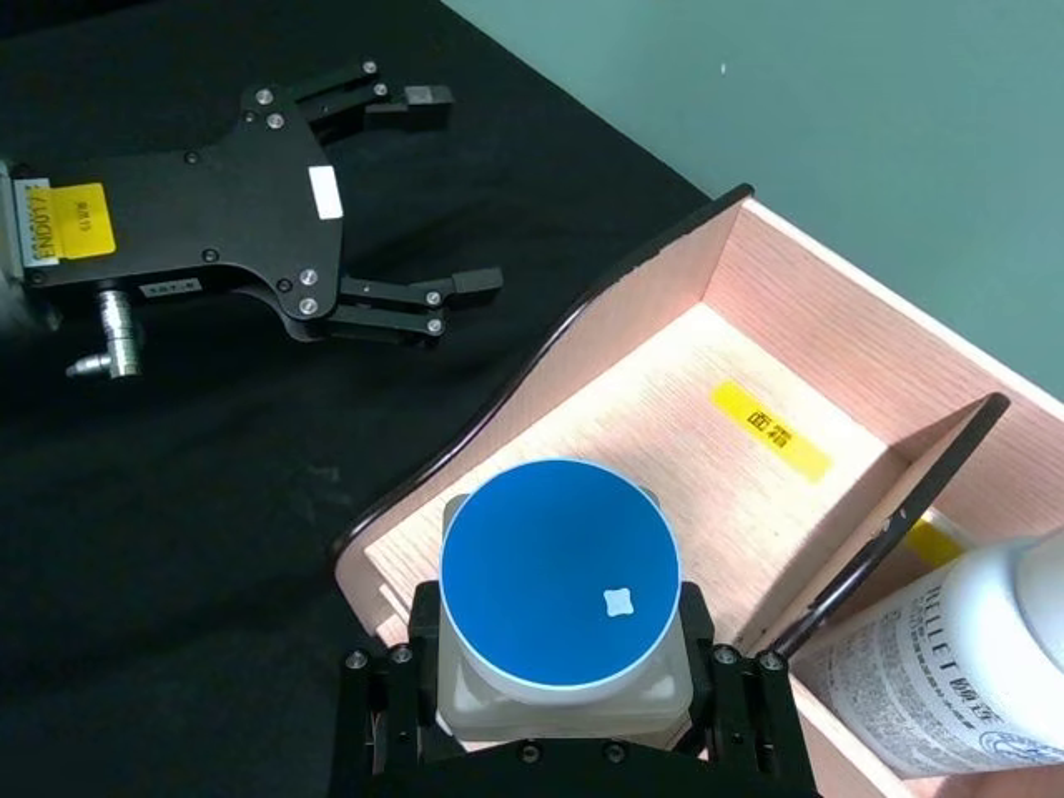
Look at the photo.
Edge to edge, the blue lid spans five centimetres.
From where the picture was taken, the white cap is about thirteen centimetres away.
